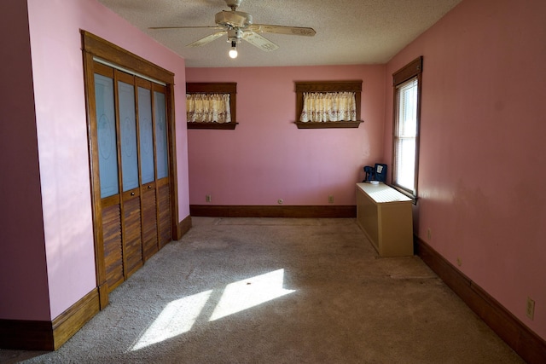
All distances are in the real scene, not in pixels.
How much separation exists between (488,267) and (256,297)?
5.81ft

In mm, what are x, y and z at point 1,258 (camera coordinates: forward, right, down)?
(2295, -1709, 483)

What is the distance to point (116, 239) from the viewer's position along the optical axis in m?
3.24

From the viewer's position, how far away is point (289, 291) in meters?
3.17

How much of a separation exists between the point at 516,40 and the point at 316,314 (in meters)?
2.28

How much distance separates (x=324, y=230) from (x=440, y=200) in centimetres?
199

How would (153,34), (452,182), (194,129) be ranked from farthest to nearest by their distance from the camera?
(194,129) → (153,34) → (452,182)

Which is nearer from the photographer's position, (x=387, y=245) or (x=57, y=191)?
(x=57, y=191)

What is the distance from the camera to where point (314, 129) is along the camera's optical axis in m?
5.80

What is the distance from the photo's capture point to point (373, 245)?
172 inches

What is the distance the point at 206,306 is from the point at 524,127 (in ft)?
8.31

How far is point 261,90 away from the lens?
5781 millimetres

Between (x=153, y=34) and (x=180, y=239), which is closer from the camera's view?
(x=153, y=34)

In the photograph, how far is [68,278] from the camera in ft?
8.16

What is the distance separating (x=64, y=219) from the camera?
245cm

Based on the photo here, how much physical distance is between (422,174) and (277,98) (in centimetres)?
273

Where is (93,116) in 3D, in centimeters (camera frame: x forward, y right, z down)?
(281, -138, -51)

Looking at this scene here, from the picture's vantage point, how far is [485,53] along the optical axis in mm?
2656

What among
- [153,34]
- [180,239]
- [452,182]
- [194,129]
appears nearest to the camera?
[452,182]

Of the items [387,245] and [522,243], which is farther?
[387,245]

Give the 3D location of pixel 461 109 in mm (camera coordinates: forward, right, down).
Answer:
(3023, 1558, -601)

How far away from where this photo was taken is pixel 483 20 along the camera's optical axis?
2.68m

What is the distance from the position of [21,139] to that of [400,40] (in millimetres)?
3844
